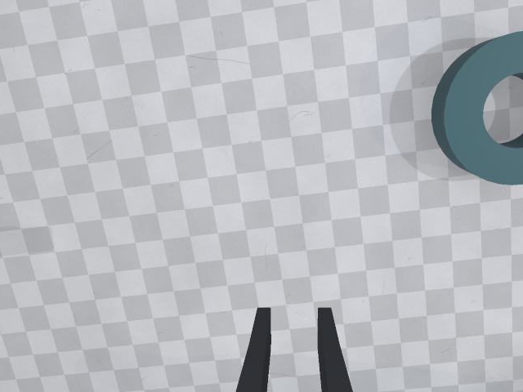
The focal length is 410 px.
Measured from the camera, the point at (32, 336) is 24.5 cm away.
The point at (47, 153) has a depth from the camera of 21.8 cm.
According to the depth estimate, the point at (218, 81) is 20.0 cm from the camera.
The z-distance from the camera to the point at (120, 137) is 21.1 cm.
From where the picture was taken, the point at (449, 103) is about 17.2 cm away.
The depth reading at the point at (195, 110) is 20.4 cm.
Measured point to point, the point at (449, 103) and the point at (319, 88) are 5.9 cm apart.
